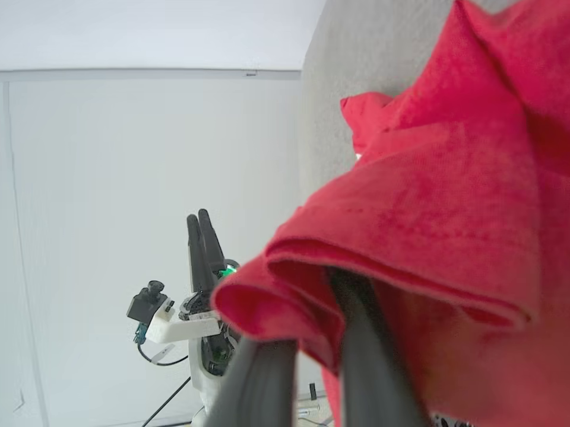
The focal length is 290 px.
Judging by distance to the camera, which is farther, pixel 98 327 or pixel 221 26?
pixel 98 327

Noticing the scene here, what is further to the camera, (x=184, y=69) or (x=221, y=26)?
(x=184, y=69)

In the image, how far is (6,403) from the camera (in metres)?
0.973

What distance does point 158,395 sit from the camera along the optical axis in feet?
3.297

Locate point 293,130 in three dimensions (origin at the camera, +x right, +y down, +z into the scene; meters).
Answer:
(0.031, -0.311, 1.068)

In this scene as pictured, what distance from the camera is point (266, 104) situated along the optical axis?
3.580ft

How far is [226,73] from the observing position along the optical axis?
42.46 inches

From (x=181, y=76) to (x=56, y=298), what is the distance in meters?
0.865

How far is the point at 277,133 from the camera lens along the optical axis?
1.090 metres

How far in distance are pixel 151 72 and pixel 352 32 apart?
3.080 ft

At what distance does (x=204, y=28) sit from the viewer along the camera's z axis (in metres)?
0.813

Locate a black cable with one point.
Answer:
[167,401]

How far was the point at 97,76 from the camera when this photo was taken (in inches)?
40.24

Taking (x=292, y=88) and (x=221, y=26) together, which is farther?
(x=292, y=88)

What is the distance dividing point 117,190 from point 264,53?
2.207 feet

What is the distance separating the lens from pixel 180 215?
1033 millimetres

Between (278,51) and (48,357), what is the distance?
4.171ft

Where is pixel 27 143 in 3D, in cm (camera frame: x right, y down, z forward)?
(-83.6, -22.9, 99.2)
